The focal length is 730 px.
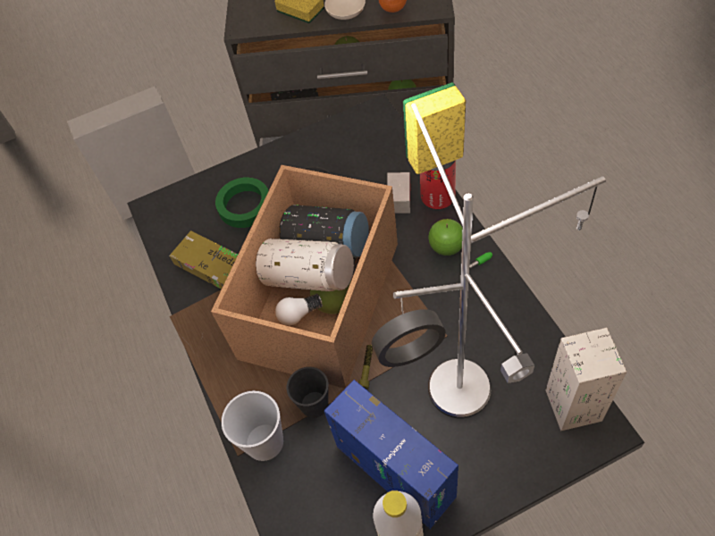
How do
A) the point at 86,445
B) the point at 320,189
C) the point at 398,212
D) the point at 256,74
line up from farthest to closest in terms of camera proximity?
1. the point at 86,445
2. the point at 256,74
3. the point at 398,212
4. the point at 320,189

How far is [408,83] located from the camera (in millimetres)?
2105

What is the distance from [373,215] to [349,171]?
0.682ft

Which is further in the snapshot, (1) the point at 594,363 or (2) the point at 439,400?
(2) the point at 439,400

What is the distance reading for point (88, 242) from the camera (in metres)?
2.606

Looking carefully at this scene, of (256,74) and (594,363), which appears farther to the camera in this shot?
(256,74)

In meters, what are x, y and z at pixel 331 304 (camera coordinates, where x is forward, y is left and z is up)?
(1.238, 0.044, -0.061)

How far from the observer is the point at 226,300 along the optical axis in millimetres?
1151

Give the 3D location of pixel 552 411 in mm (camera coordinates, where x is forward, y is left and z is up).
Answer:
(1165, -310, -228)

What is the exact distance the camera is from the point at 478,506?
109.7 centimetres

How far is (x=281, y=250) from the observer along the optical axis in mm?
1201

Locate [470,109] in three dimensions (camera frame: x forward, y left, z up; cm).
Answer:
(277.1, -42.7, 59.9)

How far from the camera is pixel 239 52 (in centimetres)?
197.2

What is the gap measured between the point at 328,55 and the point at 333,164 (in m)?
0.564

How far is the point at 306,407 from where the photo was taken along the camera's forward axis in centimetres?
113.6

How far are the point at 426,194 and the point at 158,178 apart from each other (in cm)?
146.0

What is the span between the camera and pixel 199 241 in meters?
1.372

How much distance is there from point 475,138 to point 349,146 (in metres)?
1.286

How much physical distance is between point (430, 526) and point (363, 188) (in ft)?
1.795

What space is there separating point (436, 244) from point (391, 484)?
44.2 cm

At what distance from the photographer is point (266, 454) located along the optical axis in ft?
3.710

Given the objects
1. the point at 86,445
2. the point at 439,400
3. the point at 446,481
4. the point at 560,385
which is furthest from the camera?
the point at 86,445

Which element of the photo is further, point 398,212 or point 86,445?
point 86,445
